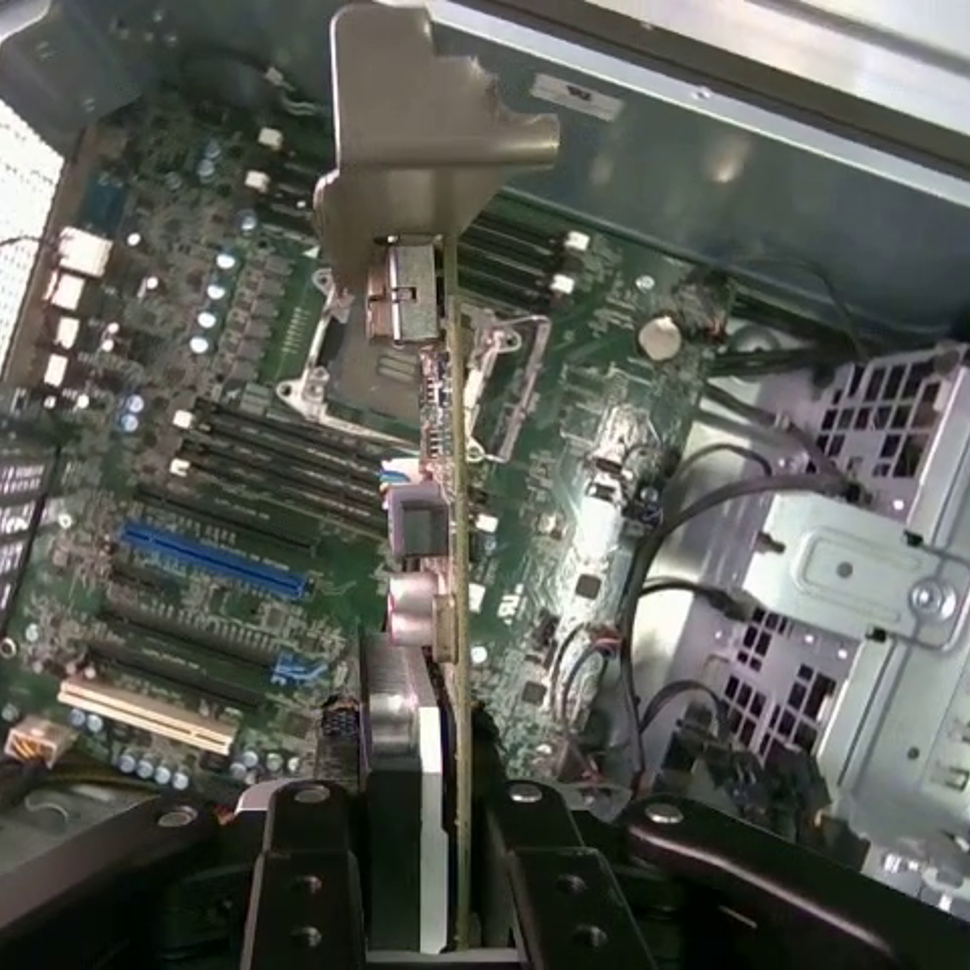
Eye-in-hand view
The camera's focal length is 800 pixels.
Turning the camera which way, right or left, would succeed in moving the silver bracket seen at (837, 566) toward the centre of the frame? Right.
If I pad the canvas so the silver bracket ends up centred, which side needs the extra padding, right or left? Right.
